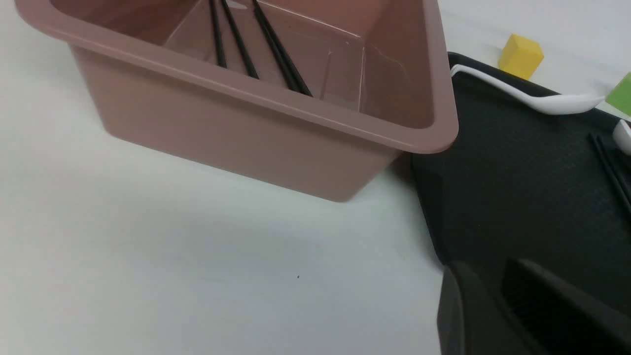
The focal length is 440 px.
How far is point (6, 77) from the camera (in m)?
0.289
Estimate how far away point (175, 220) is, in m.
0.254
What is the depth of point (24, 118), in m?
0.270
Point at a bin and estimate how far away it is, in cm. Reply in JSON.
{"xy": [246, 133], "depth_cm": 24.7}
